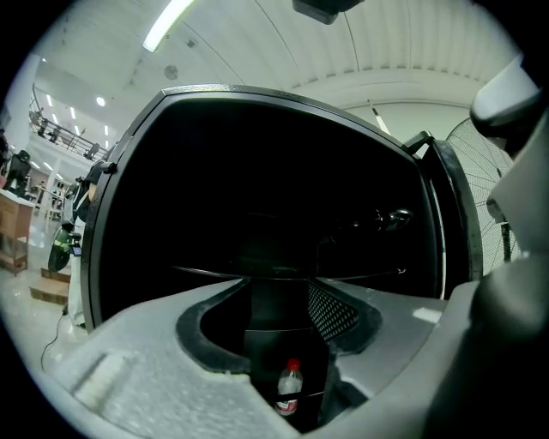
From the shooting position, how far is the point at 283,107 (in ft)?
0.318

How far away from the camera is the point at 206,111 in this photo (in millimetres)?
92

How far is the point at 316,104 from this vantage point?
10.7 cm

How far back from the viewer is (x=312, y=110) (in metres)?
0.102

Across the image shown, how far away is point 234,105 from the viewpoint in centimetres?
9.2

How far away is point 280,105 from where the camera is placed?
0.096m

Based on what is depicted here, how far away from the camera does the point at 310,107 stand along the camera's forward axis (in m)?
0.103
